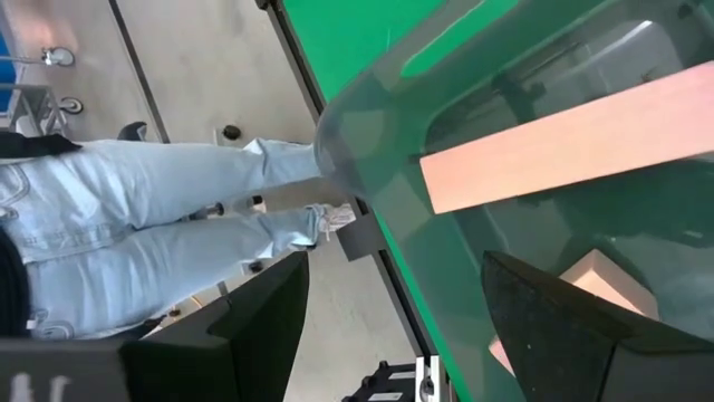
Left/right offset of the tan bar near [643, 127] with respect to the end effector? -> 9.5 cm right
Would the tan bar near [643, 127] remain out ahead of the end effector after it moves 2 cm forward? (yes/no) -> Yes
